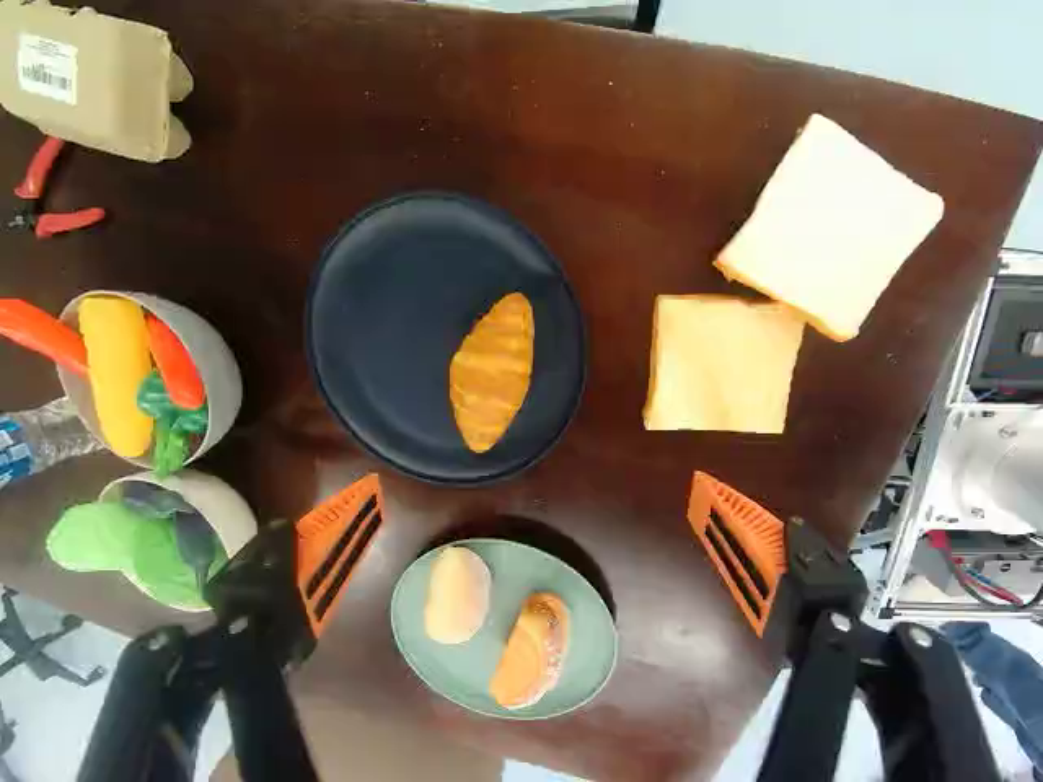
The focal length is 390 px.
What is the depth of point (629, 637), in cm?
42.8
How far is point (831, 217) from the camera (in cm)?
26.2
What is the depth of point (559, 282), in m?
0.316
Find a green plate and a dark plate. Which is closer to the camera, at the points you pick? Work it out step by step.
Green plate: pixel (572, 681), depth ≈ 44.8 cm
Dark plate: pixel (385, 349), depth ≈ 36.1 cm
Comparison: 36.1 < 44.8
Answer: dark plate
